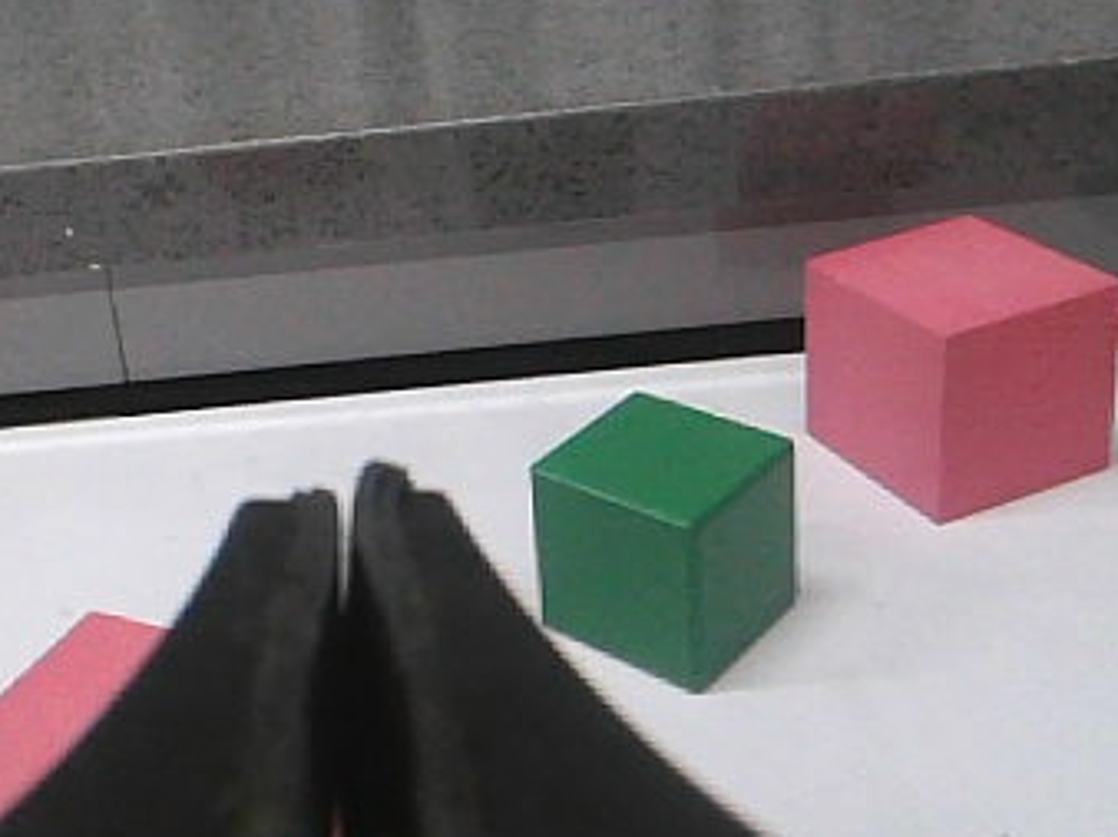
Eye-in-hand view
The green cube at 663,504 has a width of 2.8 inches.
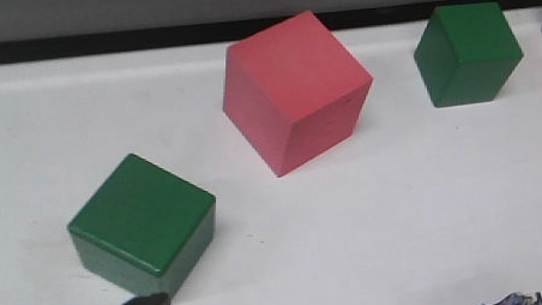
The pink cube at 296,87 has a width of 3.2 inches.
